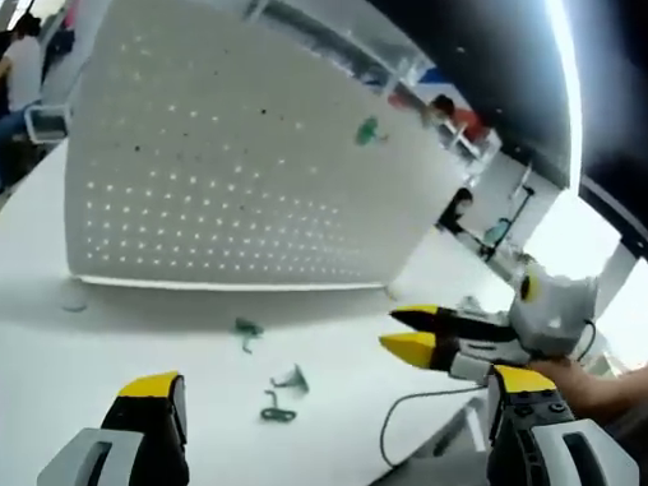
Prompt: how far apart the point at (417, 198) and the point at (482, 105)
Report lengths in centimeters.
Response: 417.0

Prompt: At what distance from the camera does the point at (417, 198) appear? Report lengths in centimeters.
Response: 53.8

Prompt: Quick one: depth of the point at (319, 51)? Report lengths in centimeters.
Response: 232.4

